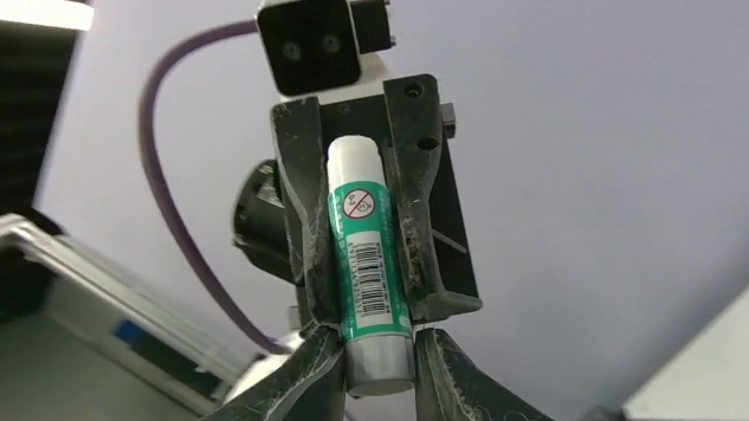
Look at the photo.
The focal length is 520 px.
My fingers vs the white-and-green glue stick at (x=365, y=244): how far apart, left to right?
Answer: 0.004m left.
How far away along the pointing direction is the white-and-green glue stick at (x=365, y=244) from the gripper fingertips?
Options: 0.032m | 0.146m | 0.069m | 0.015m
Answer: 0.015m
